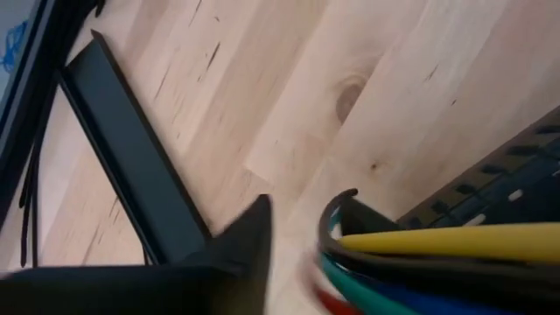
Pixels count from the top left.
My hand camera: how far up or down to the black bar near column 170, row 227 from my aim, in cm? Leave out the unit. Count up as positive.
-6
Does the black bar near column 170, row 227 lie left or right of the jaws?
left
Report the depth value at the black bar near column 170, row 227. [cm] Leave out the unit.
21
